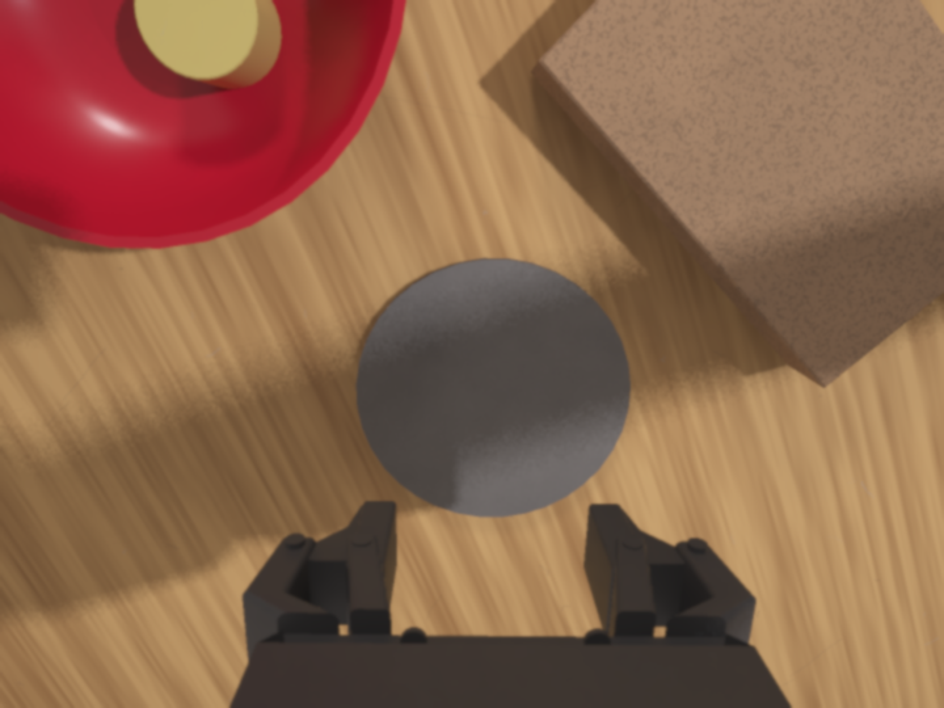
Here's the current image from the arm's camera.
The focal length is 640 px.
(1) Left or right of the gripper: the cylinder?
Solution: left
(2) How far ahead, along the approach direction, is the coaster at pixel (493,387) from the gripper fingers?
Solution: 6.8 centimetres
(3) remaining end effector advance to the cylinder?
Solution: 4.4 centimetres
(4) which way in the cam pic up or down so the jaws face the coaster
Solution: up
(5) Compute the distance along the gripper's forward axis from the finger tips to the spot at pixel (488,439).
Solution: 6.8 centimetres
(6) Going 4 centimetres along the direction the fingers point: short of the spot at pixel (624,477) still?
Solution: yep
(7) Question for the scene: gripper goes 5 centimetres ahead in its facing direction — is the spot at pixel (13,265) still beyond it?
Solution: yep
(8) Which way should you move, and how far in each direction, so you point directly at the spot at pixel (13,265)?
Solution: 16.1 centimetres to the left, 6.0 centimetres up
